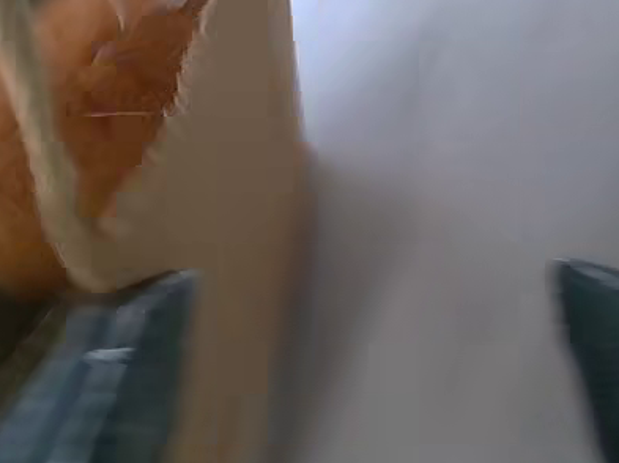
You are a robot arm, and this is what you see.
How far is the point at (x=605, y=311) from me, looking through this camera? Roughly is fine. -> Maybe 9 cm.
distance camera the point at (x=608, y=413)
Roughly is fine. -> I'd say 8 cm.
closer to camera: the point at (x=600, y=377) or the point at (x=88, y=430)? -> Closer: the point at (x=88, y=430)
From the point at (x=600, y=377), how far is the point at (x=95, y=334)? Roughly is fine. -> Approximately 7 cm.
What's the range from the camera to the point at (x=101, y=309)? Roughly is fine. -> About 8 cm from the camera.
